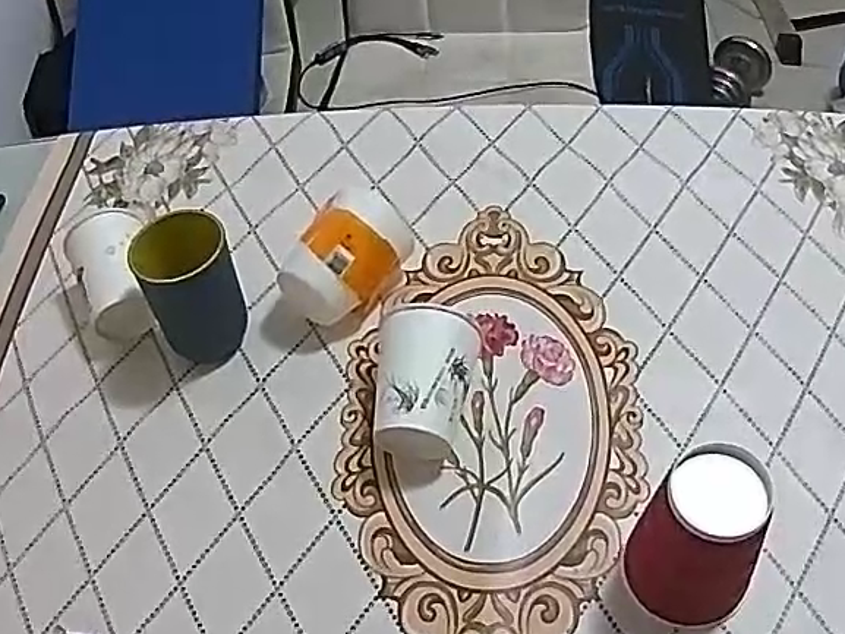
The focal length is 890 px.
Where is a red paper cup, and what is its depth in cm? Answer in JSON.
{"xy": [696, 541], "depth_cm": 48.3}
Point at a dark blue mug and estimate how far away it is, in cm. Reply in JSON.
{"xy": [186, 284], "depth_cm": 60.1}
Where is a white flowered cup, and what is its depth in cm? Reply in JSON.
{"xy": [421, 384], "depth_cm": 59.0}
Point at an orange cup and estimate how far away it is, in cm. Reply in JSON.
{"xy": [340, 259], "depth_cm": 65.3}
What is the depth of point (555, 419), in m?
0.646
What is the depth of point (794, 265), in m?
0.738
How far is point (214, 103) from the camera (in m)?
1.223
